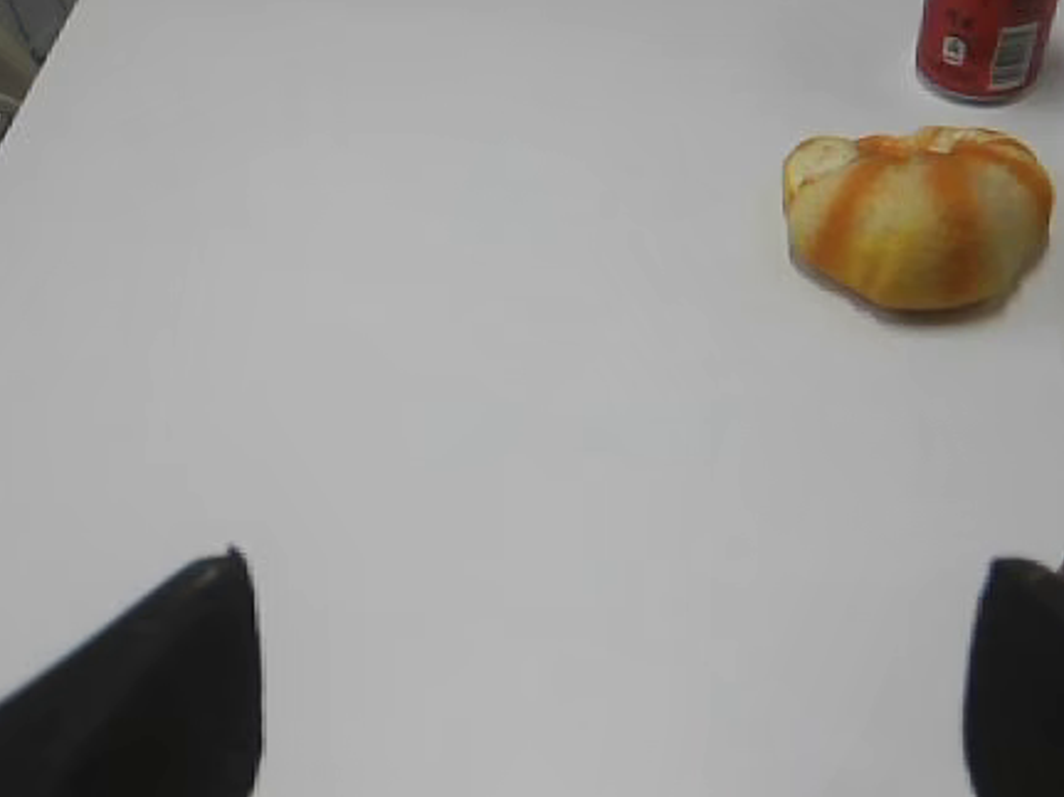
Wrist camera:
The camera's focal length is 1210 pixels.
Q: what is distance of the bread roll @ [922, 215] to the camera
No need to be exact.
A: The camera is separated from the bread roll @ [922, 215] by 45 centimeters.
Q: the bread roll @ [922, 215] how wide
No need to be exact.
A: The bread roll @ [922, 215] measures 10 centimeters across.
